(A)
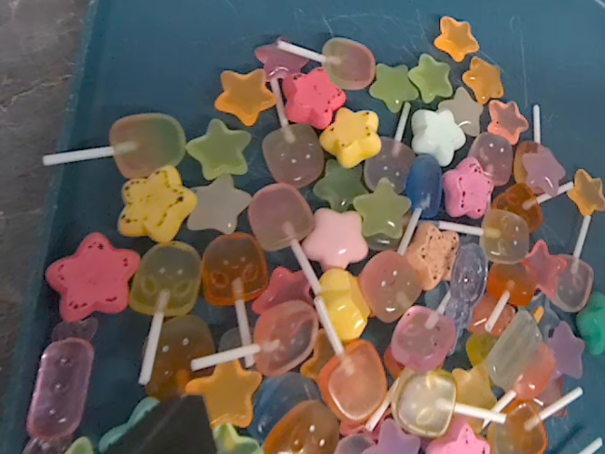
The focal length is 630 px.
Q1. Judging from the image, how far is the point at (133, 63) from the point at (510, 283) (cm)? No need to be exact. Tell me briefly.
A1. Looks like 16 centimetres.

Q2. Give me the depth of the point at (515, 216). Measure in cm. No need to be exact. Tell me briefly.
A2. About 26 centimetres.

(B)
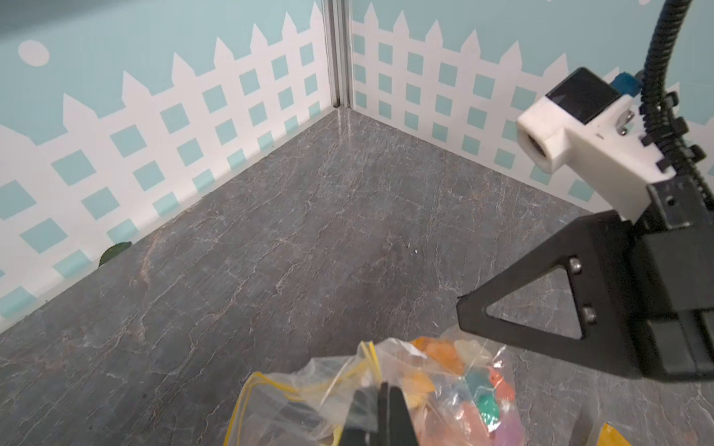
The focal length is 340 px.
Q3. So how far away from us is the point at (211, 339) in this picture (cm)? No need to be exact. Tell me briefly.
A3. 35 centimetres, roughly.

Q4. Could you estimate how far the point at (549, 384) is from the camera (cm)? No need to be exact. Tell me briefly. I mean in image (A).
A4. 26 centimetres or so.

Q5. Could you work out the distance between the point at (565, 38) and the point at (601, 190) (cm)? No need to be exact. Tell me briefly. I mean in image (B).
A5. Best guess: 31 centimetres.

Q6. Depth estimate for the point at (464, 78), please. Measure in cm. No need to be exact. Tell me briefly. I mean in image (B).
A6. The depth is 50 centimetres.

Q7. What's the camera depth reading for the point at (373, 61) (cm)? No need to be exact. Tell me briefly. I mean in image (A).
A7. Roughly 27 centimetres from the viewpoint.

